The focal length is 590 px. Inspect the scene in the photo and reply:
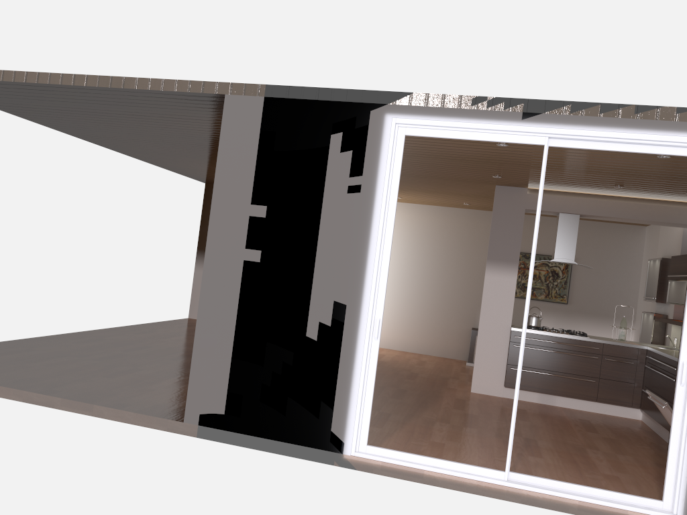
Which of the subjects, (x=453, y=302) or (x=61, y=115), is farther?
(x=453, y=302)

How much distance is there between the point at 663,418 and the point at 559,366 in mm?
1345

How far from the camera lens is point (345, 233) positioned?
460 cm

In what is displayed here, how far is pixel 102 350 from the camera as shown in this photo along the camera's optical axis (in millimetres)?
7437

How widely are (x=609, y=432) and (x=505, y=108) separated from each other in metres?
3.94

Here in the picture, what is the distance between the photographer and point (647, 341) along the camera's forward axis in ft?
26.5

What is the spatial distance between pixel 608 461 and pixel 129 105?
5497 mm

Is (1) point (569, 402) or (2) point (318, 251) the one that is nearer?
(2) point (318, 251)

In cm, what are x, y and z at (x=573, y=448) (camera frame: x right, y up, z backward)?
(213, -178, -552)

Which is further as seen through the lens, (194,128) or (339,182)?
(194,128)

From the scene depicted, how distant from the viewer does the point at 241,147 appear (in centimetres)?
482

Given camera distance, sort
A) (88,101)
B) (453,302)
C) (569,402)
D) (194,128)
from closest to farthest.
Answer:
(88,101)
(194,128)
(569,402)
(453,302)

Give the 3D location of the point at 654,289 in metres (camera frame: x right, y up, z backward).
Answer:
(4.20, -0.43, -8.04)

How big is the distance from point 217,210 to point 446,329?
6.72 metres

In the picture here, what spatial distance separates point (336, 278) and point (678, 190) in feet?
14.2

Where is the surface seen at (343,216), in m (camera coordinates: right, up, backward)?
(0.00, 0.32, -4.61)

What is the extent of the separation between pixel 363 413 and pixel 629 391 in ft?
14.0

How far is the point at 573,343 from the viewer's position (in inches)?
290

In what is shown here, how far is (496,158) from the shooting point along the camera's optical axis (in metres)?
6.07

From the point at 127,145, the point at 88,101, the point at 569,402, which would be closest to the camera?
the point at 88,101

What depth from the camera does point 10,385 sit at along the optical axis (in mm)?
5292

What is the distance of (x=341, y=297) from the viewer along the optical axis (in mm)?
4588

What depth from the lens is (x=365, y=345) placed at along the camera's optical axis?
453 centimetres
